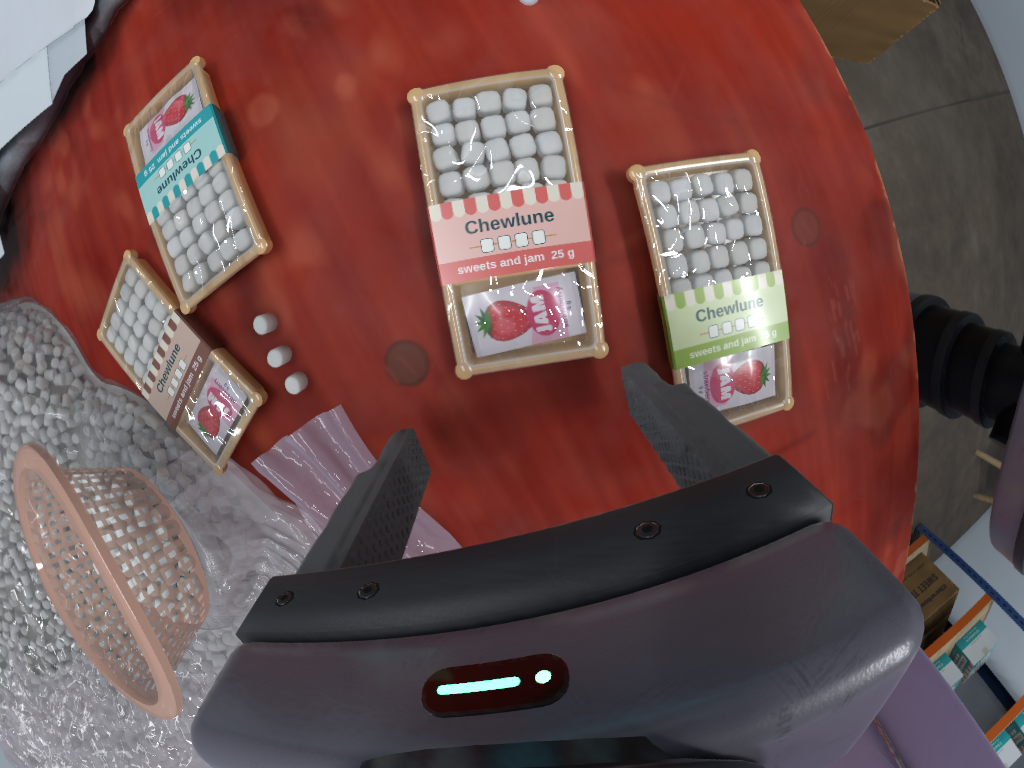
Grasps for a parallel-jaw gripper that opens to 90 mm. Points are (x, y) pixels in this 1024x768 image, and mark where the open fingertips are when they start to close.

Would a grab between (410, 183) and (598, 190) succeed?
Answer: Yes

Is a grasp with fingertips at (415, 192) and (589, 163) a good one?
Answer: Yes

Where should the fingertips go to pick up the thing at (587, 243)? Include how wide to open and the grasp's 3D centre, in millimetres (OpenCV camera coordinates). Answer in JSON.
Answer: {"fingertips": [[413, 237], [605, 206]], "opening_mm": 90, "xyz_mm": [-1, -75, 184]}

